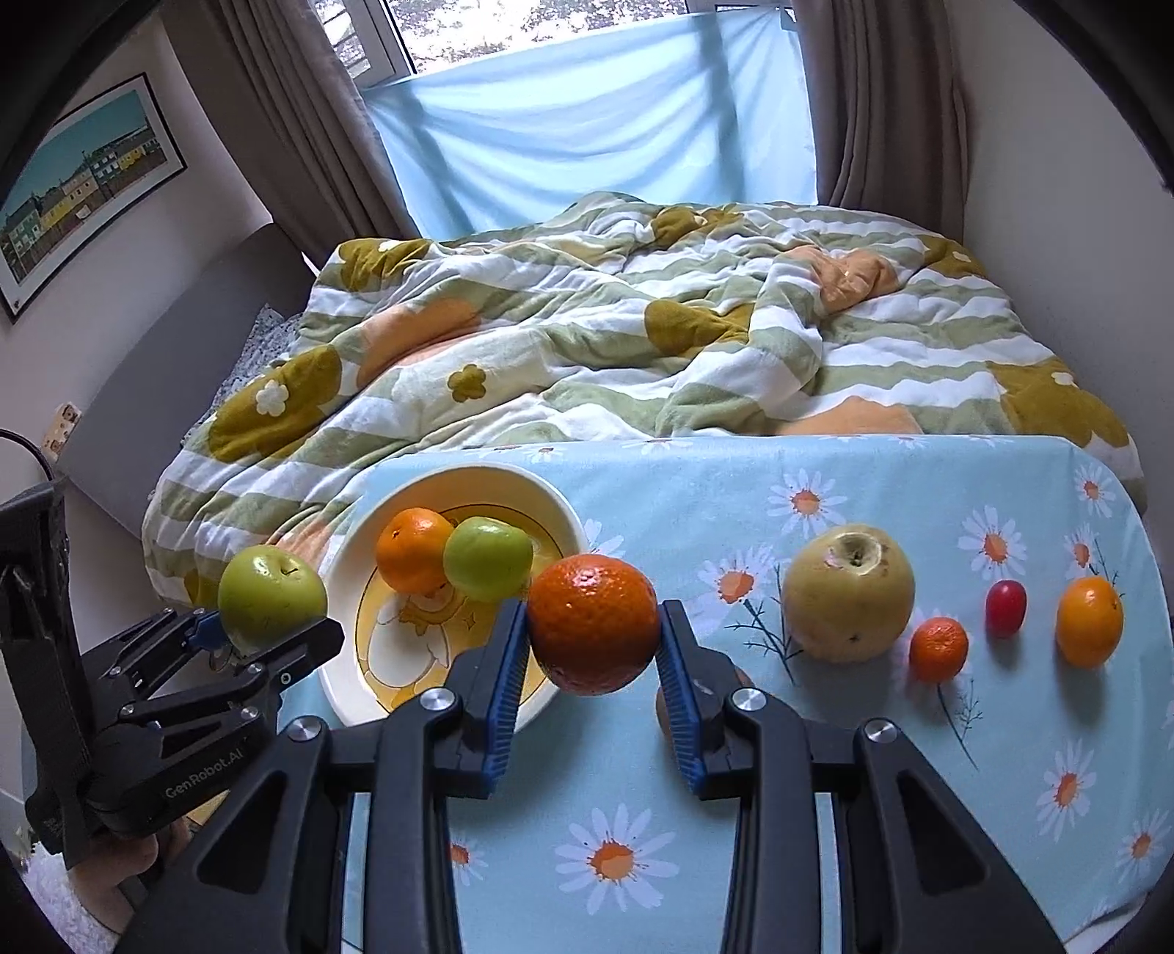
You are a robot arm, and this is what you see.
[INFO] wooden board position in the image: Wooden board not found
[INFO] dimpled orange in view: True
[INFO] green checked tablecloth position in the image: Not in view
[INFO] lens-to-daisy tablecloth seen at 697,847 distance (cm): 17
